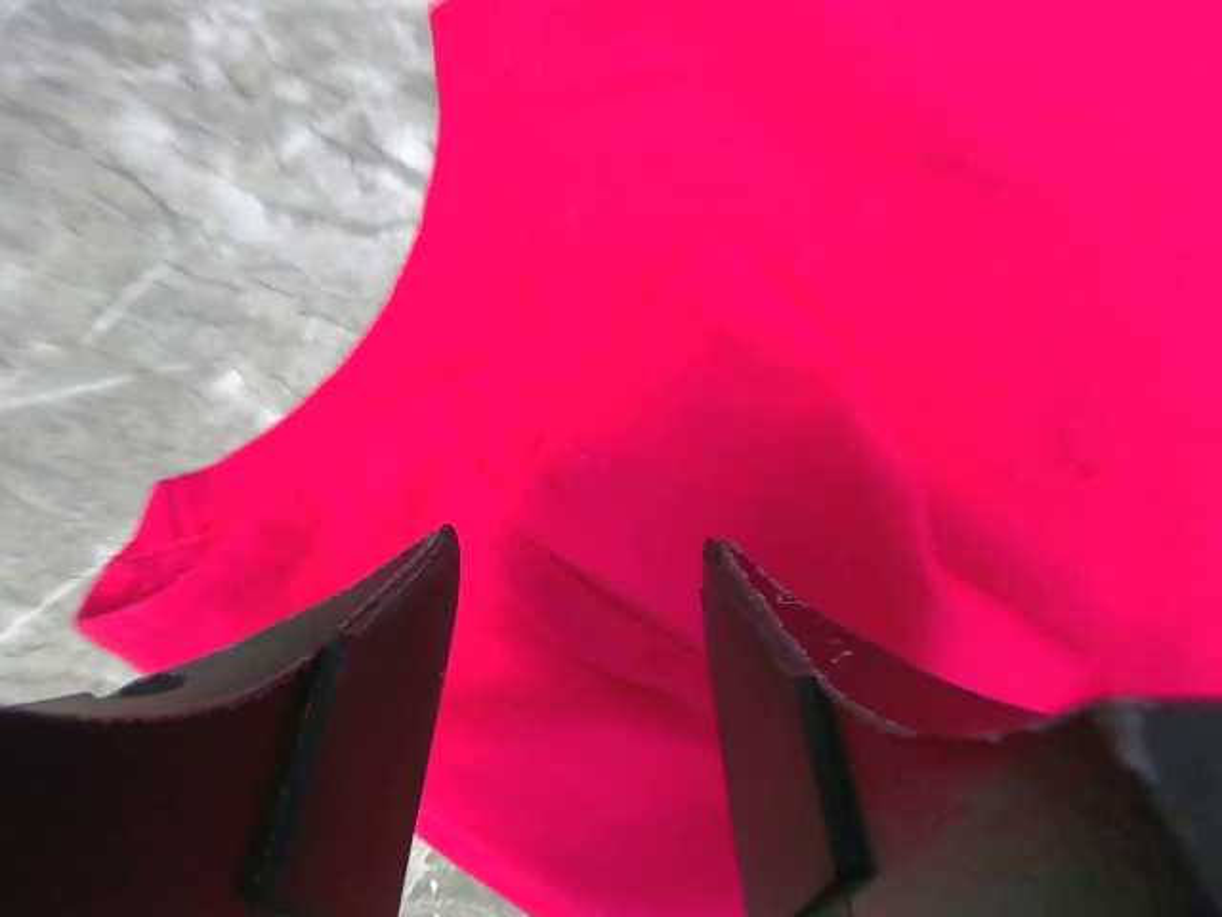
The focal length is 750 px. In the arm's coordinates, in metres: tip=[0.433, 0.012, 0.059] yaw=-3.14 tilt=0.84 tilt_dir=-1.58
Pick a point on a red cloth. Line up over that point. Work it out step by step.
Red cloth: pixel (829, 285)
Spot straight below the gripper: (584, 525)
Error right in the image ≈ 0.061 m
Error up in the image ≈ 0.061 m
Image right, in the arm's axes = (cos(yaw), sin(yaw)) = (cos(-3.14), sin(-3.14)) = (-1.000, -0.002)
Image up, in the arm's axes = (-sin(yaw), cos(yaw)) = (0.002, -1.000)
Move = error right × image right + error up × image up = 0.061 × (-1.000, -0.002) + 0.061 × (0.002, -1.000) = (-0.061, -0.061) m
Target = tip + move = (0.433, 0.012) + (-0.061, -0.061) = (0.372, -0.049) m
Length of the move = √((-0.061)² + (-0.061)²) = 0.086 m
Lined up before moving (within 0.02 m)? 0.086 ≥ 0.02, so no
